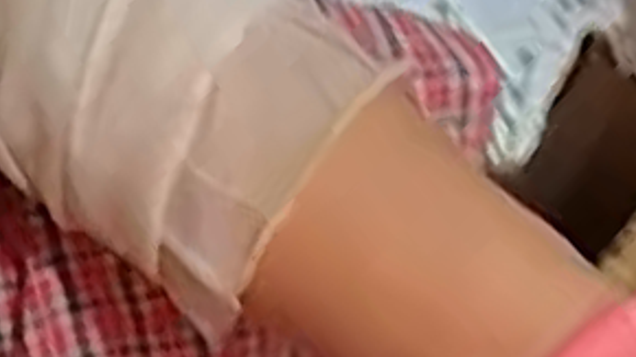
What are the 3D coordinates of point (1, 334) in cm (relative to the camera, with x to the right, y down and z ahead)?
(-10.8, 5.3, 46.3)

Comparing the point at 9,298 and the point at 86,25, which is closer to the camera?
the point at 86,25

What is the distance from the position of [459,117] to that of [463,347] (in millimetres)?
121

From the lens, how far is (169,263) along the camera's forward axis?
0.400 meters

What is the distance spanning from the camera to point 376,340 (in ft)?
1.222

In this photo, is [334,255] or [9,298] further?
[9,298]

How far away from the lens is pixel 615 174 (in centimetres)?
54.6

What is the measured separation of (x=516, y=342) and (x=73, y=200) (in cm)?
13.7

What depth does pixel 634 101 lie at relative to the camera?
1.742 ft

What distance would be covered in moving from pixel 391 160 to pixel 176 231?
65 millimetres

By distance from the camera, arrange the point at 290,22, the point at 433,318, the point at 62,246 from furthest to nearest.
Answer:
the point at 62,246 → the point at 290,22 → the point at 433,318

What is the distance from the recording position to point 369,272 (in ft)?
1.207

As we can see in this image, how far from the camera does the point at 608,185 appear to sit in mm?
550

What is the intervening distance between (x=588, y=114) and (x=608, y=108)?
10 mm

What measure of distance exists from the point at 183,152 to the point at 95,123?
27mm

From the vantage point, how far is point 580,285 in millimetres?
354

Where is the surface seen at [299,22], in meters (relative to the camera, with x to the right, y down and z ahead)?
(-0.006, -0.047, 0.407)

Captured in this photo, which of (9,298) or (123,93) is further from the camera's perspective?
(9,298)

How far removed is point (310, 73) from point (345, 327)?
0.244ft

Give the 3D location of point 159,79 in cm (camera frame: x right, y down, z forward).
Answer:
(-4.5, -2.8, 38.8)

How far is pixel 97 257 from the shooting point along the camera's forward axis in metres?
0.443

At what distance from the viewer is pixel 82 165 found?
1.288 feet

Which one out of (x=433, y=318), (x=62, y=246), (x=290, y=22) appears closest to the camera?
(x=433, y=318)
